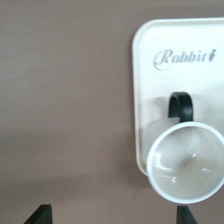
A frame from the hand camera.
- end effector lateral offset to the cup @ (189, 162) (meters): 0.104 to the right
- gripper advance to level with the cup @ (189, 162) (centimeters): 16.7
